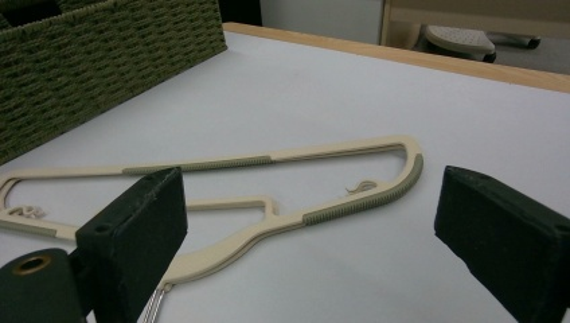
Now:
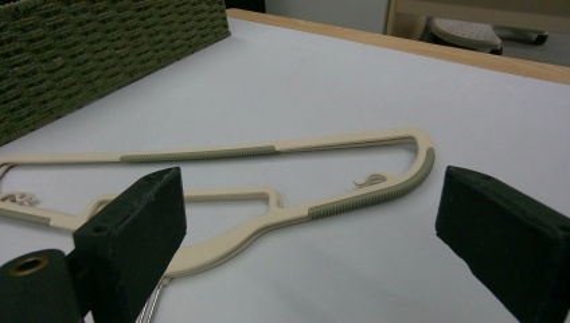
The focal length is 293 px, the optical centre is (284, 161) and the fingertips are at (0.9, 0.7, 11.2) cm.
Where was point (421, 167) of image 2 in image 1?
[410, 173]
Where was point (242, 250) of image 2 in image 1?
[240, 257]
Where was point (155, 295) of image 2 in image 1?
[158, 301]
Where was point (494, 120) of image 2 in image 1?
[481, 126]
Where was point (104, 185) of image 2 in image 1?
[108, 196]
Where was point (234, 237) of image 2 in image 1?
[232, 244]
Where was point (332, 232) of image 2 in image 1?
[326, 237]
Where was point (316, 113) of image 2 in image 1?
[310, 123]
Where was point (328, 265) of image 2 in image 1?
[323, 269]
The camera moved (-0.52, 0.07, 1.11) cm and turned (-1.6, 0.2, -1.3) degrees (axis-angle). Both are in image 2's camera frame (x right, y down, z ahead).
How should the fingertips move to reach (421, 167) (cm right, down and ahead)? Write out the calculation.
Match in image 1: (410, 173)
Lens distortion: small
With the camera's turn undone = (410, 173) rotated by (1.6, -0.2, 1.3) degrees = (408, 168)
Parallax in x = 408 - 421 = -13 px
Pixels from centre = 408 - 284 = 124 px
Depth = (focal length * move right - pixels from centre * move ahead) / parallax = (293 * (-0.52) - 124 * 1.11) / (-13) = (-152.36 - 137.64) / (-13) = -290 / (-13) = 22.3 cm
Right of the camera = (x - centre x) * depth / focal length = (421 - 284) * 22.3 / 293 = 10.4 cm
Down from the camera = (y - centre y) * depth / focal length = (167 - 161) * 22.3 / 293 = 0.5 cm
Offset = (right, down, depth) - fingertips = (10.4, 0.5, 22.3) - (0.9, 0.7, 11.2) = (9.5, -0.2, 11.1) cm
Between the fingers? no
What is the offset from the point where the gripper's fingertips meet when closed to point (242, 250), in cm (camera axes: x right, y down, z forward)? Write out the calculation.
Match in image 1: (240, 257)
Lens distortion: small
With the camera's turn undone = (240, 257) rotated by (1.6, -0.2, 1.3) degrees = (237, 247)
Parallax in x = 237 - 242 = -5 px, too small to triangulate
Depth by eye ~ 20.1 cm
Right of the camera = (x - centre x) * depth / focal length = (242 - 284) * 20.1 / 293 = -2.9 cm
Down from the camera = (y - centre y) * depth / focal length = (250 - 161) * 20.1 / 293 = 6.1 cm
Offset = (right, down, depth) - fingertips = (-2.9, 6.1, 20.1) - (0.9, 0.7, 11.2) = (-3.8, 5.4, 8.9) cm
Between the fingers? no
